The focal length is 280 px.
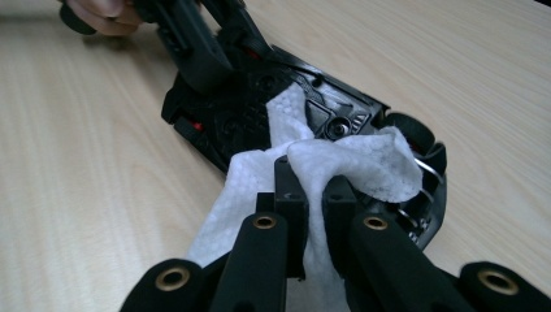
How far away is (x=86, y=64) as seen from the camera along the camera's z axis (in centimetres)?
20.7

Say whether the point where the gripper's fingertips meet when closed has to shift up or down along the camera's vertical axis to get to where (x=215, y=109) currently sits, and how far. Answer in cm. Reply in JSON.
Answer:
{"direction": "up", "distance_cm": 3.1}

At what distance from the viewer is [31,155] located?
6.04 inches

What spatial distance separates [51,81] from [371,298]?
0.766ft

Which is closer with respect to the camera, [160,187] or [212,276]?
[212,276]

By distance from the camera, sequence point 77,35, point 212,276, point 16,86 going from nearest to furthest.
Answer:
point 212,276 < point 16,86 < point 77,35

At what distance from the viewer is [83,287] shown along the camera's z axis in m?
0.116

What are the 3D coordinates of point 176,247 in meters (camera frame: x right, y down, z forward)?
(-0.046, 0.042, 0.130)

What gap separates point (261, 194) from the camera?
0.085 meters

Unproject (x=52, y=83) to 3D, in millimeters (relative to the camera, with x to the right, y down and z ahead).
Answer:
(-151, -49, 191)

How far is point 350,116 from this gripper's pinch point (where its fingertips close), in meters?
0.031

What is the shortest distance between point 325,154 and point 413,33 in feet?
0.884

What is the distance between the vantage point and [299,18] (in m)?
0.284

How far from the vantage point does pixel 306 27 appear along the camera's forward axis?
27.3 cm

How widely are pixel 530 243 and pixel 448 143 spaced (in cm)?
7.1

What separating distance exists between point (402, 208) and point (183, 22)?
125 millimetres

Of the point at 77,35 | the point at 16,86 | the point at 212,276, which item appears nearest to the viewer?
the point at 212,276

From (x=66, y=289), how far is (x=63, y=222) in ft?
0.105

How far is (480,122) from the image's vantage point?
0.206 meters

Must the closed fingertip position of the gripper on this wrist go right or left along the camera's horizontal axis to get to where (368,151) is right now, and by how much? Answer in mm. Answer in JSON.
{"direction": "right", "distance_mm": 20}

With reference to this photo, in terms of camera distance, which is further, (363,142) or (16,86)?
(16,86)

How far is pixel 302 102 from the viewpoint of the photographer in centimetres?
11.7

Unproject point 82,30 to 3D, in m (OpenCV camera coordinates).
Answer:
(-0.146, -0.095, 0.212)

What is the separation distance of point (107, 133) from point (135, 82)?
5.0cm

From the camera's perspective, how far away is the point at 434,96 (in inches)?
8.71

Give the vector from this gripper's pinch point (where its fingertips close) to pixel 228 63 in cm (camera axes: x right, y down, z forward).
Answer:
(-3.2, -5.2, 2.6)

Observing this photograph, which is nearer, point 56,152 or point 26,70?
point 56,152
